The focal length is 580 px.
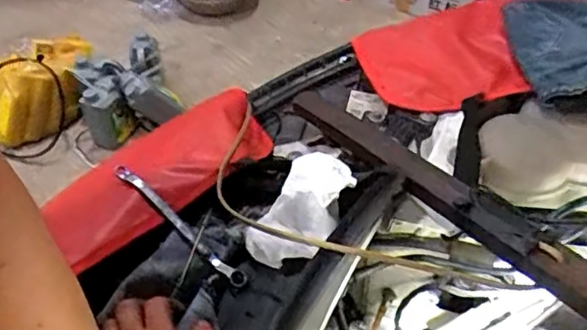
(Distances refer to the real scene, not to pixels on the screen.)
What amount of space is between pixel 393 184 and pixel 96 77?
1.530m

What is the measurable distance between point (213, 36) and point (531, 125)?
1768 mm

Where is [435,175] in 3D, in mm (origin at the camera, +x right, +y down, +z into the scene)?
(123, 9, 500)

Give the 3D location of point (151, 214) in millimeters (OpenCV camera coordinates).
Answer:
(-132, 46, 537)

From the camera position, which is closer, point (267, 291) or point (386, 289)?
point (267, 291)

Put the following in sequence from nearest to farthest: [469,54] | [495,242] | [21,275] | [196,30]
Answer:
[21,275], [495,242], [469,54], [196,30]

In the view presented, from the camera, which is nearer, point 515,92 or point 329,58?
point 515,92

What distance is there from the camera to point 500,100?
2.185ft

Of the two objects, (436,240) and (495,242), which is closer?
(495,242)

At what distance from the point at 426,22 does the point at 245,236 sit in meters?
0.460

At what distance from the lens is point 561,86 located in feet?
2.090

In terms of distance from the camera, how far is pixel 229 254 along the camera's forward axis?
516mm

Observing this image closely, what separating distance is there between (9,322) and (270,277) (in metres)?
0.261

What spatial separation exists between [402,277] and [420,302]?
0.141 m

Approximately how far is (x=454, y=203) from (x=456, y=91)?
22.4 cm

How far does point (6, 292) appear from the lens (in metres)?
0.243

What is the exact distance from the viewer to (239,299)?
1.575ft

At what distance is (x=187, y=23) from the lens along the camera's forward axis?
2.338 meters

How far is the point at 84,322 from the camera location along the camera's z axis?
0.304 metres

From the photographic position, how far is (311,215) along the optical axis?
0.497 metres

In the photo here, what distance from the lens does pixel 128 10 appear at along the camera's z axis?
2.481m

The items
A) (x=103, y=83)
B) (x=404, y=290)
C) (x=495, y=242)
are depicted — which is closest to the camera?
(x=495, y=242)

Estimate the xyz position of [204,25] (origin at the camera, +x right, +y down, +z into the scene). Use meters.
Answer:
(-0.351, -0.553, 2.285)
